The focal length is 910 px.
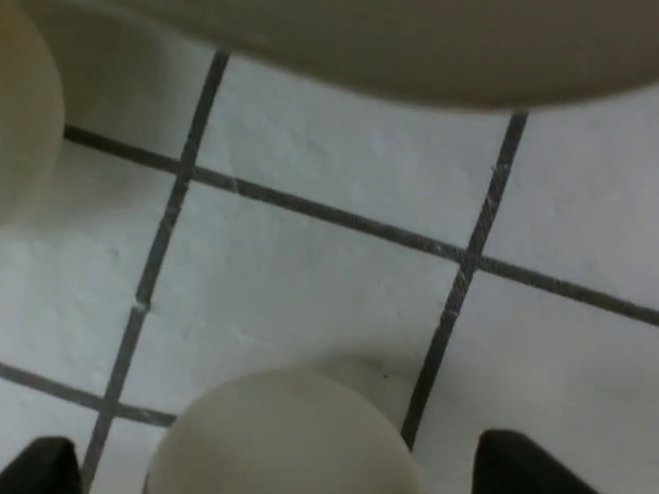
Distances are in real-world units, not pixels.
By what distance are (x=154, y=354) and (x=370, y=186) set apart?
0.044 meters

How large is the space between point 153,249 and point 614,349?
0.075 meters

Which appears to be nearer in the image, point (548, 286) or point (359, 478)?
point (359, 478)

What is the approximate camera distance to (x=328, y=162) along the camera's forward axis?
0.146 meters

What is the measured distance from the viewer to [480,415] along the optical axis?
0.490 ft

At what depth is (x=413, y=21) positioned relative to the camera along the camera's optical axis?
0.467 feet

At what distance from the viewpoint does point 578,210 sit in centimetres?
14.9

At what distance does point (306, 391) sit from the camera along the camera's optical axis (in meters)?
0.126

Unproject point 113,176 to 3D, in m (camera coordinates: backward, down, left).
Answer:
(-0.144, -0.011, 0.034)

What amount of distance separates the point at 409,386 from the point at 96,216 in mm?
57

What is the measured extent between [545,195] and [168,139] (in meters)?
0.060

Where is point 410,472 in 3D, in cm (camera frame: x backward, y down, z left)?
(-12.6, 3.1, -1.1)

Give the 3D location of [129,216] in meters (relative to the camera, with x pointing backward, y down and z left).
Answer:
(-0.145, -0.005, 0.032)

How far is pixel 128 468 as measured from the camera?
0.480 ft

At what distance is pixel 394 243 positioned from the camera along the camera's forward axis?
14.7 centimetres

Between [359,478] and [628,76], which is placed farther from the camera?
[628,76]

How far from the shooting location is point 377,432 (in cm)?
12.4

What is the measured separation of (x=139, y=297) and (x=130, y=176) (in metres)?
0.020

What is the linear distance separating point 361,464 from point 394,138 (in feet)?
0.175

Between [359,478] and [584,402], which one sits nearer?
[359,478]

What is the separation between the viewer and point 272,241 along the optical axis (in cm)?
14.6
